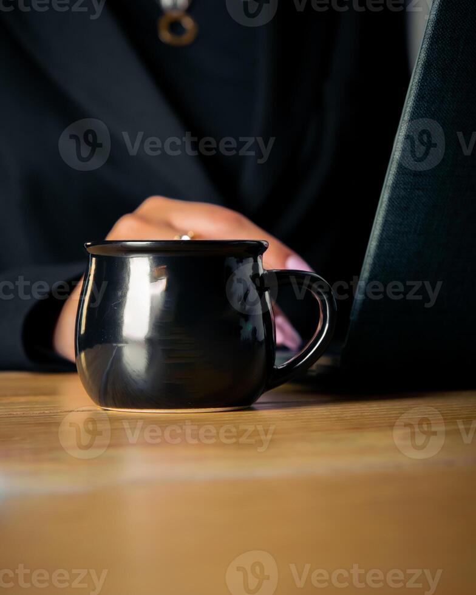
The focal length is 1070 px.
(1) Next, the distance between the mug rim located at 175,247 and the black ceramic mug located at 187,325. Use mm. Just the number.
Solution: 33
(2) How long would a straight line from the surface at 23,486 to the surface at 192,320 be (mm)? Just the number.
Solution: 120
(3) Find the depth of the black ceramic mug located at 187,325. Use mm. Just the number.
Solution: 447
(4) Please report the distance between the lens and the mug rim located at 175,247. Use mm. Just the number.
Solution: 450
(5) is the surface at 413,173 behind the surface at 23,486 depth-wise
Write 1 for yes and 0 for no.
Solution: 1
